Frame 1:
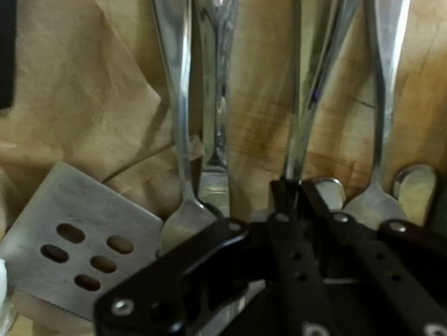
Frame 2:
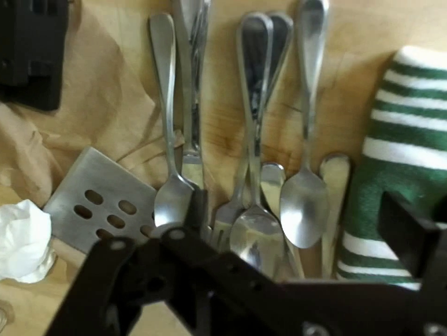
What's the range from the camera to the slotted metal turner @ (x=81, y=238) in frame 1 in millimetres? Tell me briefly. Somewhere near 184 mm.
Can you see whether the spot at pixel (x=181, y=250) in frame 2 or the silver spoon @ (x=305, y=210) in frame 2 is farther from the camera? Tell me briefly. Looks like the silver spoon @ (x=305, y=210) in frame 2.
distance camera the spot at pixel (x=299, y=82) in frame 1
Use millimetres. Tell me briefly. It's about 157 mm away.
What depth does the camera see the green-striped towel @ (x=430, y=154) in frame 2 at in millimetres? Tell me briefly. That's 206 mm.
